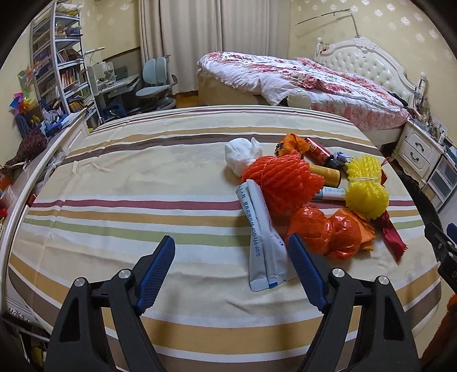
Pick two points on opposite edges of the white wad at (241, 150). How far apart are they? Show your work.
Actual size: about 4.9 cm
Edges: (227, 165), (255, 138)
Size in the image = sqrt((255 - 227)^2 + (165 - 138)^2) = 39 px
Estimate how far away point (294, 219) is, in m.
0.132
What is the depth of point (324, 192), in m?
0.185
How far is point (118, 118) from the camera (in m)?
1.365
